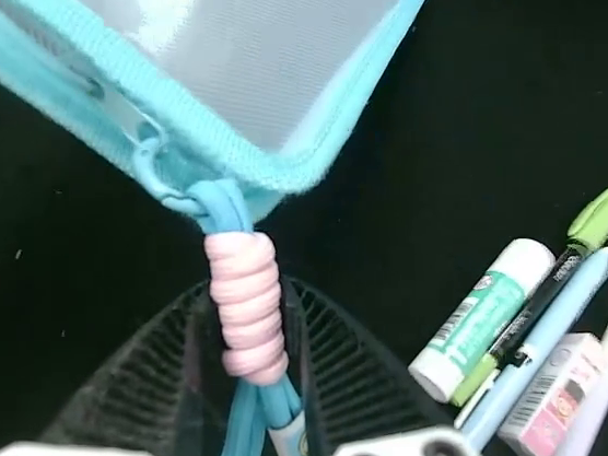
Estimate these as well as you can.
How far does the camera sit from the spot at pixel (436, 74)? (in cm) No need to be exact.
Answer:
26 centimeters.
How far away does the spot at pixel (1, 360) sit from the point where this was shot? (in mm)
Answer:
189 millimeters.
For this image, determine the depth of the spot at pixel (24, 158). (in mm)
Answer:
210 millimeters.
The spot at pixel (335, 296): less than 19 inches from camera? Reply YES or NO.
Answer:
YES.
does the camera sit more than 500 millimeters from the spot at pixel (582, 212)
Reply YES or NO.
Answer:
NO.
